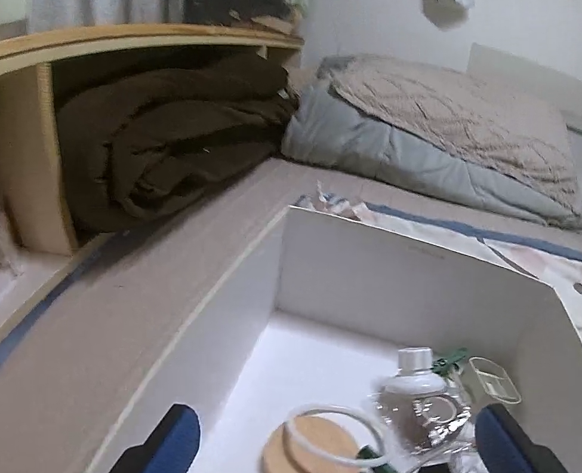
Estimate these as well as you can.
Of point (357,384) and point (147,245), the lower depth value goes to point (357,384).
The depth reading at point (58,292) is 394 mm.
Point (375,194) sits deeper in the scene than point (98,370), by 442 mm.
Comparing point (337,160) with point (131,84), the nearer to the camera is point (131,84).
